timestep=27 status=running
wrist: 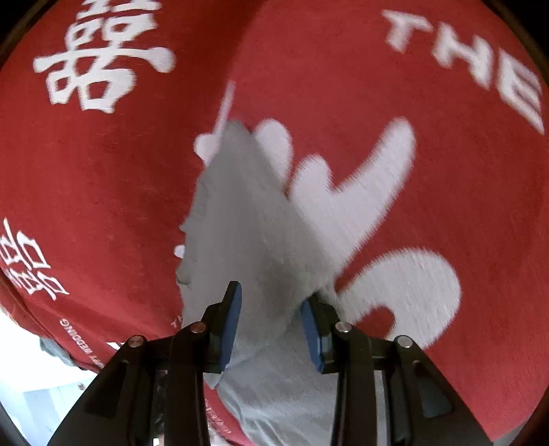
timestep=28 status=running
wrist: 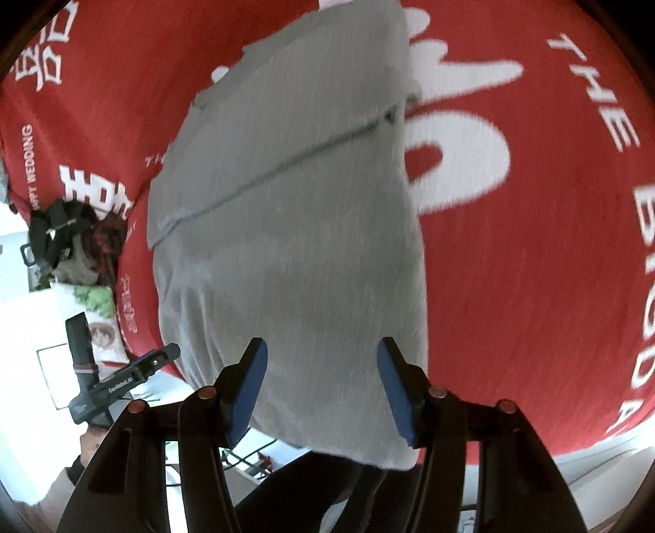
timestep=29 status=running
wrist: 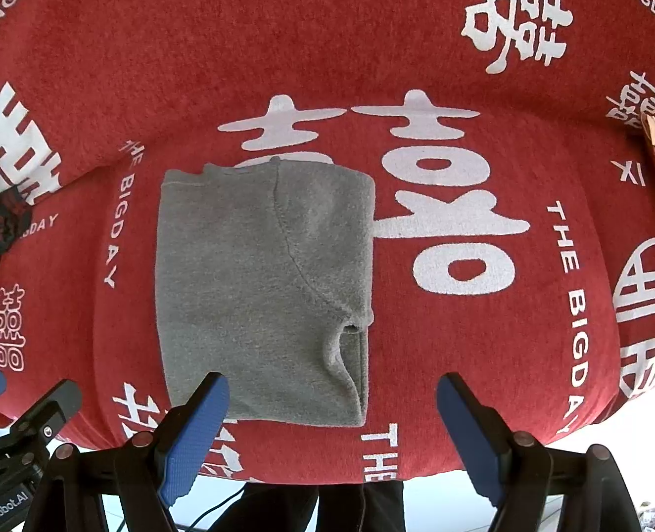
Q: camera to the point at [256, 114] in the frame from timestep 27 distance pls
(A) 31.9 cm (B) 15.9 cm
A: (B) 15.9 cm
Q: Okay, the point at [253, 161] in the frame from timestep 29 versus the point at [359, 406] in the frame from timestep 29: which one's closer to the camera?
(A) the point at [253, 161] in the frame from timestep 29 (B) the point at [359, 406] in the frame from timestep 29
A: (B) the point at [359, 406] in the frame from timestep 29
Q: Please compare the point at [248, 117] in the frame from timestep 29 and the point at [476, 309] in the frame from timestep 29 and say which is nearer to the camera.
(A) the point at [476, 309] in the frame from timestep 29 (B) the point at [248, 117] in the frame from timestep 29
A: (A) the point at [476, 309] in the frame from timestep 29
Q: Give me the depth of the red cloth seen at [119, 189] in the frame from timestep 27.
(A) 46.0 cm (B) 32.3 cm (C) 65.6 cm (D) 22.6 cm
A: (D) 22.6 cm
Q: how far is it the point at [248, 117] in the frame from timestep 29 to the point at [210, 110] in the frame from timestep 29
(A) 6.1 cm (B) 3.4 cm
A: (A) 6.1 cm
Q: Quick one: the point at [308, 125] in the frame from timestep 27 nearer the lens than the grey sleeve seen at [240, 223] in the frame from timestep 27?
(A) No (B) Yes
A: (B) Yes
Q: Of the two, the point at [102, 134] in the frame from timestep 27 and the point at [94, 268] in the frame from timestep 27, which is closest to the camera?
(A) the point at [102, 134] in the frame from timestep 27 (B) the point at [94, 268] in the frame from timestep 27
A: (A) the point at [102, 134] in the frame from timestep 27
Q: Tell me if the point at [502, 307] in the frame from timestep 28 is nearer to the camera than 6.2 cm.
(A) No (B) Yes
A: (A) No
